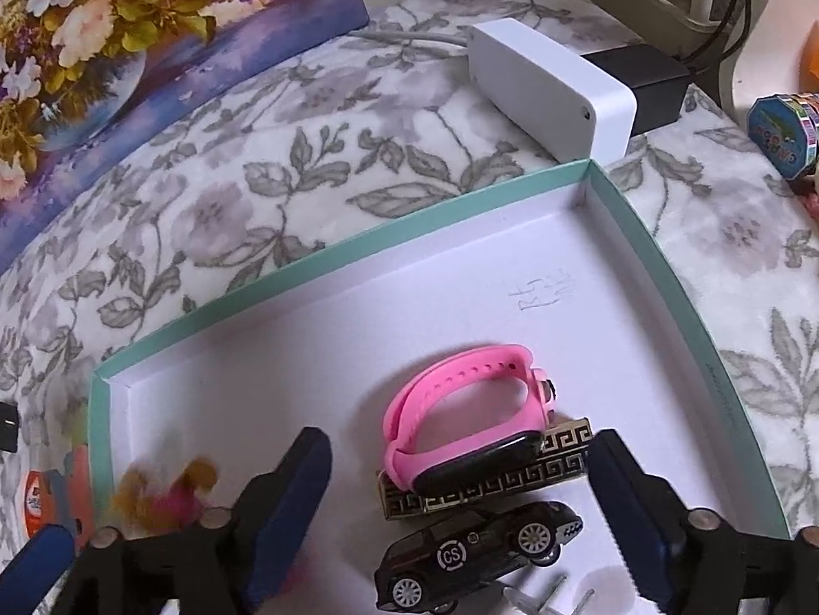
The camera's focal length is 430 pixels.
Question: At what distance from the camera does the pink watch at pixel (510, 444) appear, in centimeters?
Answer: About 12.8 cm.

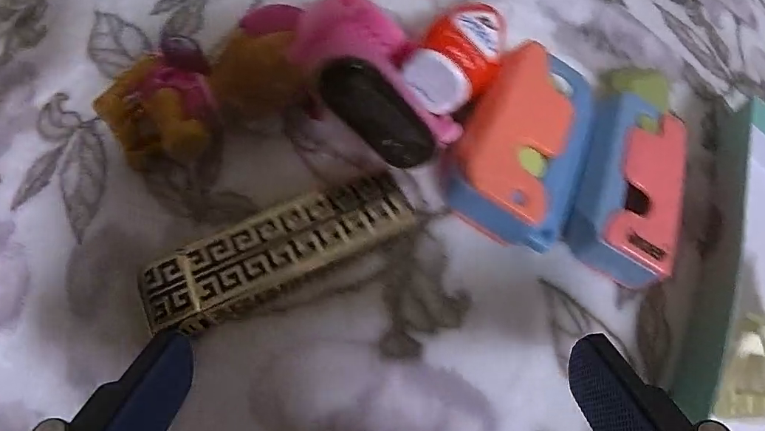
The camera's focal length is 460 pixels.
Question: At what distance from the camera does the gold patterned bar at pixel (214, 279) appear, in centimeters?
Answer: About 11.7 cm.

